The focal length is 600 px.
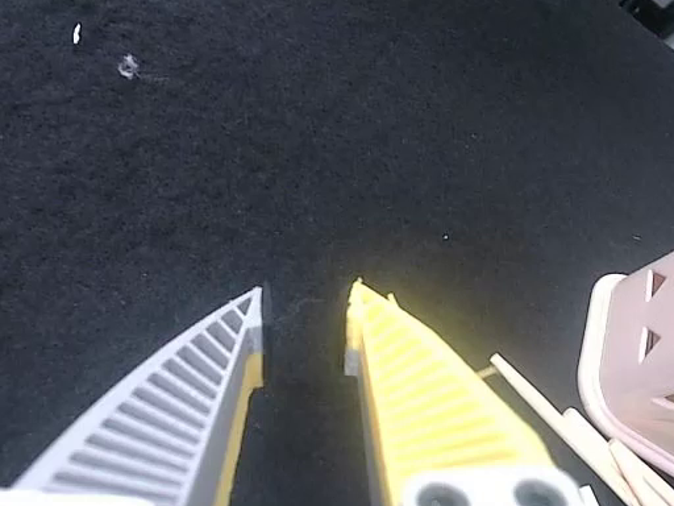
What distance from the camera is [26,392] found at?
0.154 m

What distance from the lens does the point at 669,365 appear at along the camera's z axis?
0.642 ft

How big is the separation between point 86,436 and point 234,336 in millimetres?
38

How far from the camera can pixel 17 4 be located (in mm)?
195

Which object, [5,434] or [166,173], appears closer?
[5,434]

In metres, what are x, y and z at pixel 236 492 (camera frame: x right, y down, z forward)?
(-0.027, 0.064, 0.165)

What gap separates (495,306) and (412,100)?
0.092 m

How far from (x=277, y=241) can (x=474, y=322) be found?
77 mm

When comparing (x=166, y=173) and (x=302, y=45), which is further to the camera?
(x=302, y=45)

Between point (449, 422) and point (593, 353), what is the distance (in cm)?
15.4

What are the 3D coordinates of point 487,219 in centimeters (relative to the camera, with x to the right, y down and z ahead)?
(6.0, -1.4, 24.0)

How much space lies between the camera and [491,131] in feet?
0.858

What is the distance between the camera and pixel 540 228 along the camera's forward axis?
249mm

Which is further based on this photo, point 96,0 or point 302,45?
point 302,45

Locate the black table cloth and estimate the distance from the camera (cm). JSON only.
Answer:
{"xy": [321, 110], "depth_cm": 22.9}

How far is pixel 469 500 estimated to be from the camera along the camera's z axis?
7.7 centimetres

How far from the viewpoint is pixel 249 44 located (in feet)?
0.747

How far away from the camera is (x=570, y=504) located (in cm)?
7.6
